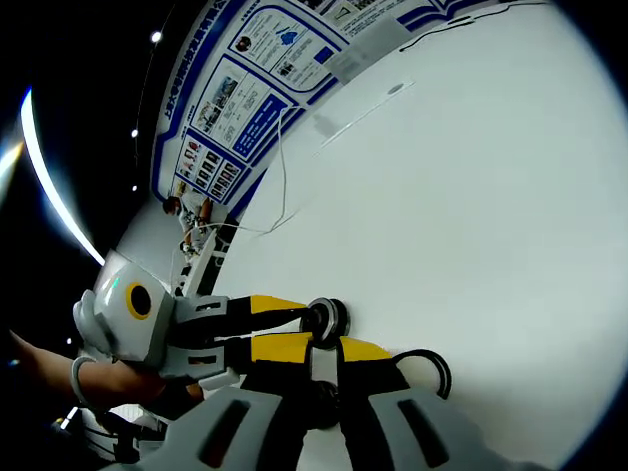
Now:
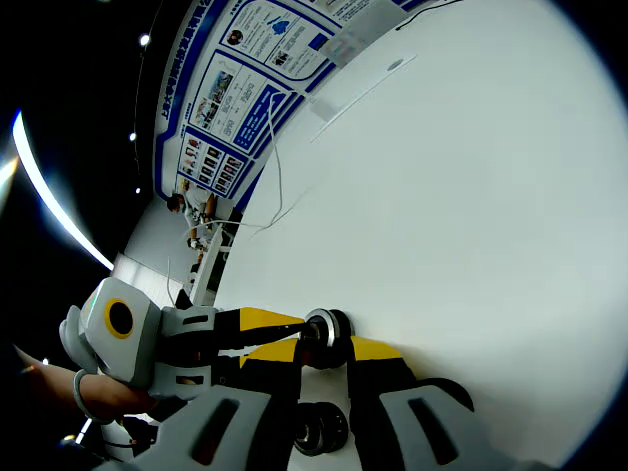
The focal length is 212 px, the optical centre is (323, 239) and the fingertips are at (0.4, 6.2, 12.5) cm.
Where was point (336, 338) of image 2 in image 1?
[334, 324]
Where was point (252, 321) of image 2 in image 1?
[262, 306]
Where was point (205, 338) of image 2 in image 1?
[217, 323]
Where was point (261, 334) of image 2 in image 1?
[270, 317]
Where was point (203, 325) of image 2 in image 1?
[216, 310]
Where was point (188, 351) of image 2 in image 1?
[200, 335]
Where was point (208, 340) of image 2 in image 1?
[220, 324]
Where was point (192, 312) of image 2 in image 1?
[205, 300]
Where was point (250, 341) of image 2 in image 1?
[260, 324]
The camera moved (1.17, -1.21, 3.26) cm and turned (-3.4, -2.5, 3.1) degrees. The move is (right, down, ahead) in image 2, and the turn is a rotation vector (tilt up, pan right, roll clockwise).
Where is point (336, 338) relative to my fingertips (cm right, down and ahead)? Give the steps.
In image 1: (334, 324)
Lens distortion: too large to triangulate
Estimated depth ≈ 11.5 cm
Right of the camera ≈ 0.7 cm
Down from the camera ≈ 5.8 cm
Offset = (right, down, depth) − fingertips = (0.7, 5.8, 11.5) − (0.4, 6.2, 12.5) = (0.3, -0.4, -1.0) cm
Is that point where the fingertips would close? yes
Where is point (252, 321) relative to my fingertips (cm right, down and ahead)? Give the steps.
In image 1: (262, 306)
Lens distortion: too large to triangulate
Estimated depth ≈ 13.5 cm
Right of the camera ≈ -5.0 cm
Down from the camera ≈ 5.7 cm
Offset = (right, down, depth) − fingertips = (-5.0, 5.7, 13.5) − (0.4, 6.2, 12.5) = (-5.4, -0.5, 1.0) cm
Is that point where the fingertips would close? no
